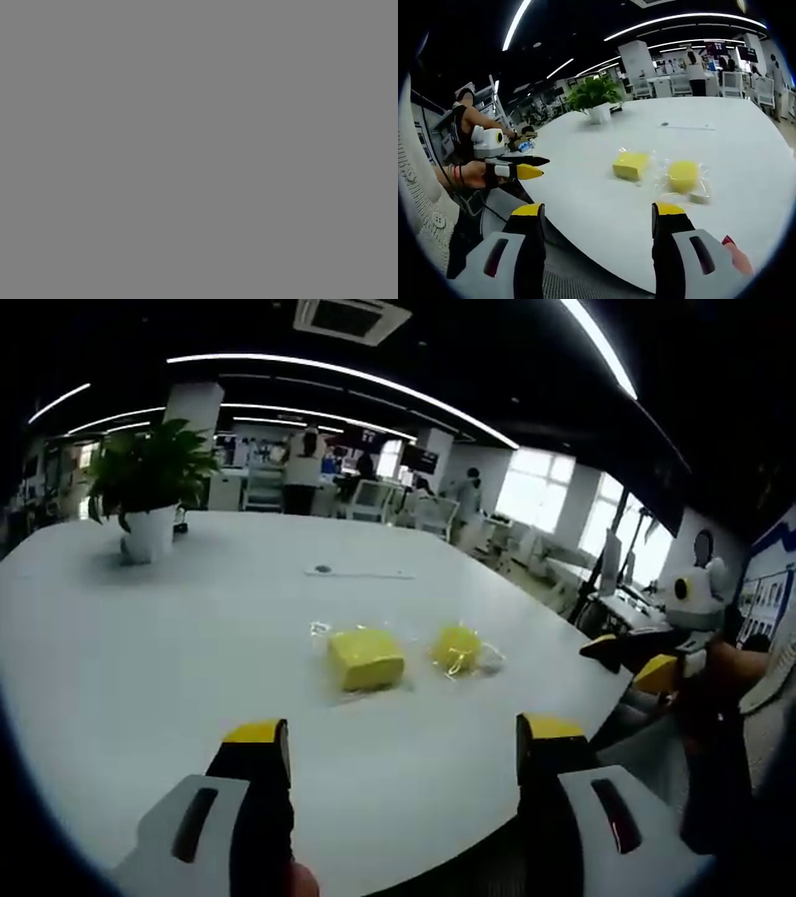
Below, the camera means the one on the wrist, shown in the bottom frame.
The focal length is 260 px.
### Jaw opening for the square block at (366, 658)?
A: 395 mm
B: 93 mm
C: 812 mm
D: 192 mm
B

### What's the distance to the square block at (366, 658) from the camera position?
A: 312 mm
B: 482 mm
A

